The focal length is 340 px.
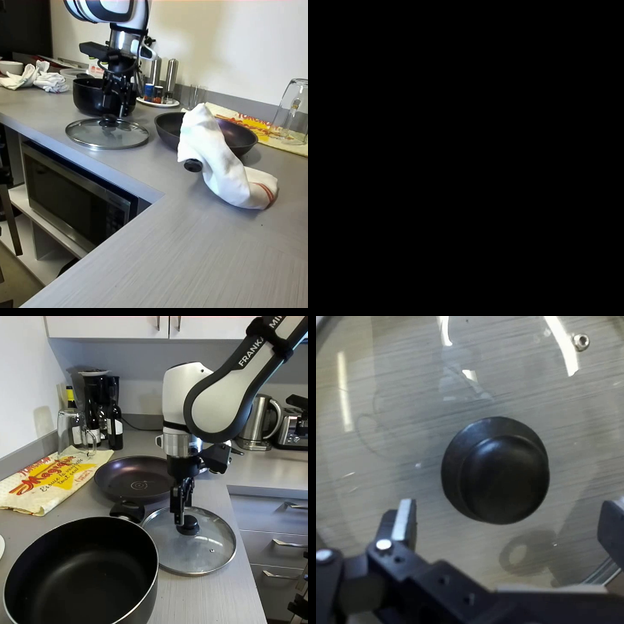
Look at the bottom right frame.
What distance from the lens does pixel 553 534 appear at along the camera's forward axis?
24.1 cm

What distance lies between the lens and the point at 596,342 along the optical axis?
21.5 centimetres

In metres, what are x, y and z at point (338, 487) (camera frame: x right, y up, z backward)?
(-0.086, -0.012, -0.213)

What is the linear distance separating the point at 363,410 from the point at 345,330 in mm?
47

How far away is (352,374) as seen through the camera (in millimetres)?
198

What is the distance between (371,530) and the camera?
0.22m

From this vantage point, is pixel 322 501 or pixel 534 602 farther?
pixel 322 501

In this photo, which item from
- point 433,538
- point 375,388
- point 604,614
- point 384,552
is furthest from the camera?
point 433,538

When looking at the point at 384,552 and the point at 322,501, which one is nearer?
the point at 384,552

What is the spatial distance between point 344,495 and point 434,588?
0.487ft

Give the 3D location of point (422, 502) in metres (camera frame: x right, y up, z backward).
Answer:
(-0.032, -0.022, -0.224)

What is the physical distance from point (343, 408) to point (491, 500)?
10.9 cm

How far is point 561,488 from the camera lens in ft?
0.77

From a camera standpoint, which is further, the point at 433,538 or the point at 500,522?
the point at 433,538

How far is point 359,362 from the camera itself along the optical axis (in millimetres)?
198

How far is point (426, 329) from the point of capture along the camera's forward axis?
19.9 cm

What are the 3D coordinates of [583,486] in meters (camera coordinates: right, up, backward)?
(0.077, -0.011, -0.236)

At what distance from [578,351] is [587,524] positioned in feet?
0.38

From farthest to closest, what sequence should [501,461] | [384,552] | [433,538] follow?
1. [433,538]
2. [501,461]
3. [384,552]

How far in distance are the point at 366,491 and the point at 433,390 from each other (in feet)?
0.26

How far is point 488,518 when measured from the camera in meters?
0.17

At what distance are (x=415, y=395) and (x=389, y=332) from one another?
3.9 cm

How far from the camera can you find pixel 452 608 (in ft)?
0.26
